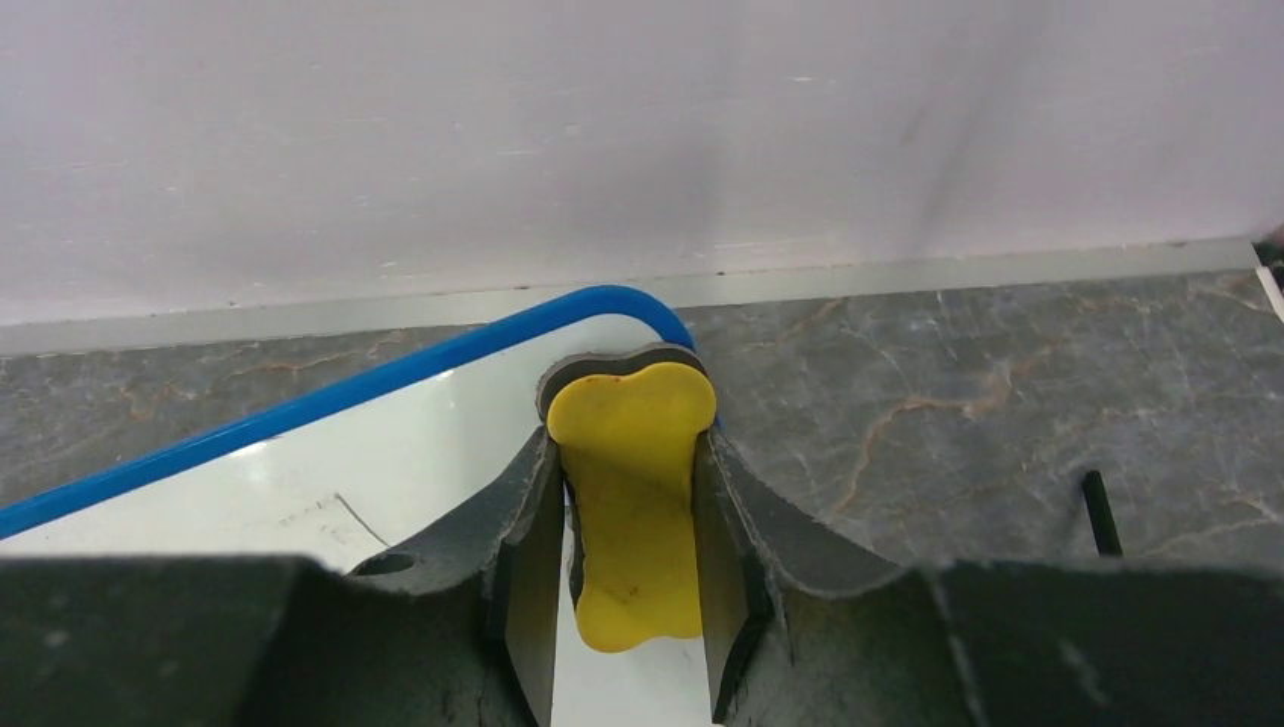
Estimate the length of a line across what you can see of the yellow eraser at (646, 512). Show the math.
True size ≈ 6.2 cm
Edges: (622, 360), (667, 636)
Size in pixels = √((667 − 622)² + (636 − 360)²) = 280 px
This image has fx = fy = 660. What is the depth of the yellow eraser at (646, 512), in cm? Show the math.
Depth = focal length × true size / size in pixels = 660 × 6.2 / 280 = 14.6 cm
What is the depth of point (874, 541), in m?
0.28
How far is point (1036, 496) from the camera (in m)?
0.28
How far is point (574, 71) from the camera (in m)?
0.24
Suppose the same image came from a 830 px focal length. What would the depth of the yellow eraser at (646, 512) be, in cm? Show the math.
Depth = focal length × true size / size in pixels = 830 × 6.2 / 280 = 18.4 cm
